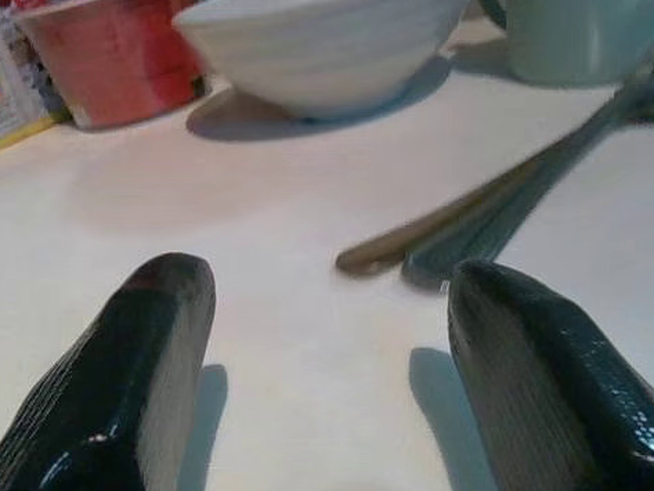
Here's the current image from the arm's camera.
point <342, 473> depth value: 0.112 meters
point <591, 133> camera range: 0.216 meters
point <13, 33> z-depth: 0.391 meters
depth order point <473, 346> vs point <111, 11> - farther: point <111, 11>
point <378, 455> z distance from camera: 0.114 meters
